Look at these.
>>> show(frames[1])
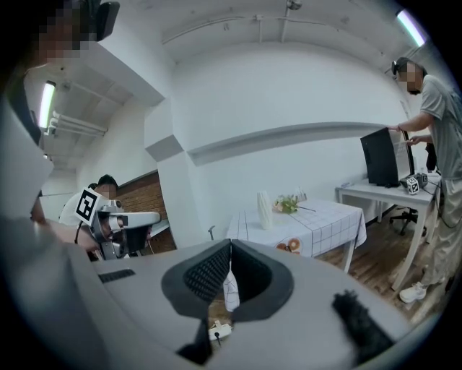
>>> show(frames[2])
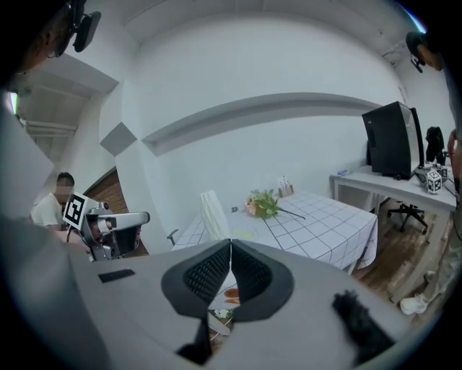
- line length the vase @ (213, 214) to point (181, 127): 867 millimeters
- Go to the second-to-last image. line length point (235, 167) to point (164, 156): 806 millimeters
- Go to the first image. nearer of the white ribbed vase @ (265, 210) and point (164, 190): The white ribbed vase @ (265, 210)
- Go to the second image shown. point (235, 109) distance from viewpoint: 791 millimeters
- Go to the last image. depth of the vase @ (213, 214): 305 millimeters
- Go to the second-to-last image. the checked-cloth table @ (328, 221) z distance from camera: 432 millimeters
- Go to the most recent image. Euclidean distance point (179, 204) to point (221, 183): 463 millimeters
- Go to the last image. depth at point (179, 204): 968 millimeters
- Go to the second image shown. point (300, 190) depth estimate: 732 millimeters
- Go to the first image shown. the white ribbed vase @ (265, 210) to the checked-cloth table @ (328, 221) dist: 344 millimeters
